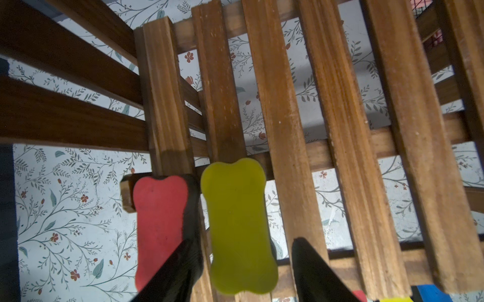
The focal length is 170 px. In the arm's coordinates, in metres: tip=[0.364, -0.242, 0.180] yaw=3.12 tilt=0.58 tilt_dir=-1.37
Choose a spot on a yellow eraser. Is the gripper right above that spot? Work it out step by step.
Yellow eraser: pixel (236, 209)
Spot straight below the gripper: (241, 246)
Offset right in the image ≈ -0.003 m
Offset up in the image ≈ 0.019 m
Image right, in the arm's axes = (cos(yaw), sin(yaw)) = (cos(3.12), sin(3.12)) = (-1.000, 0.022)
Image up, in the arm's axes = (-sin(yaw), cos(yaw)) = (-0.022, -1.000)
Move = offset right × image right + offset up × image up = -0.003 × (-1.000, 0.022) + 0.019 × (-0.022, -1.000) = (0.003, -0.019) m
New position = tip + move = (0.364, -0.242) + (0.003, -0.019) = (0.367, -0.261) m
Distance to move = √(0.003² + (-0.019)²) = 0.019 m
Lined up (within 0.02 m)? 0.019 < 0.02, so yes
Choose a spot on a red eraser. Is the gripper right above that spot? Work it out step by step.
Red eraser: pixel (157, 222)
Spot straight below the gripper: (241, 246)
Offset right in the image ≈ -0.052 m
Offset up in the image ≈ 0.010 m
Image right, in the arm's axes = (cos(yaw), sin(yaw)) = (cos(3.12), sin(3.12)) = (-1.000, 0.022)
Image up, in the arm's axes = (-sin(yaw), cos(yaw)) = (-0.022, -1.000)
Move = offset right × image right + offset up × image up = -0.052 × (-1.000, 0.022) + 0.010 × (-0.022, -1.000) = (0.052, -0.011) m
New position = tip + move = (0.364, -0.242) + (0.052, -0.011) = (0.416, -0.253) m
Distance to move = √(0.052² + (-0.011)²) = 0.053 m
Lined up (within 0.02 m)? 0.053 ≥ 0.02, so no
